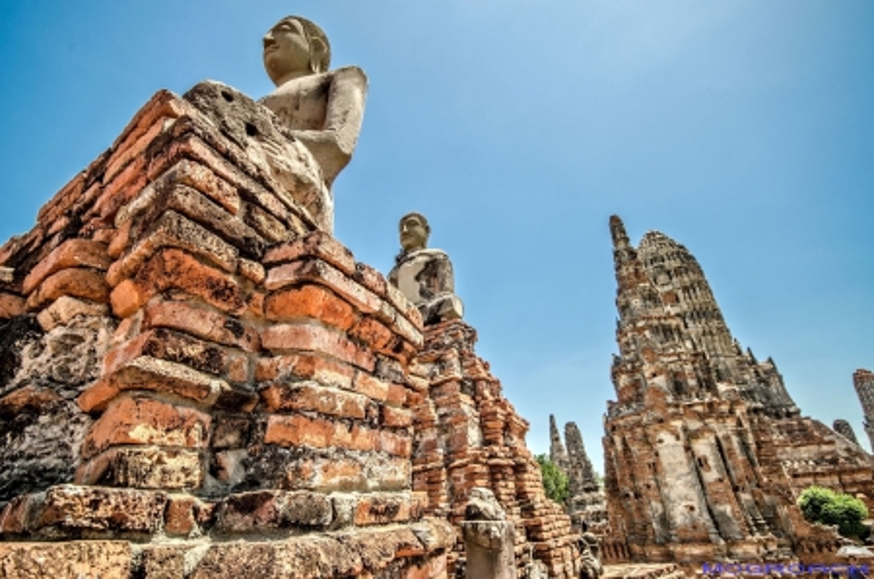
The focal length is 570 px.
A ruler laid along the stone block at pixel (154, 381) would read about 0.3 meters.
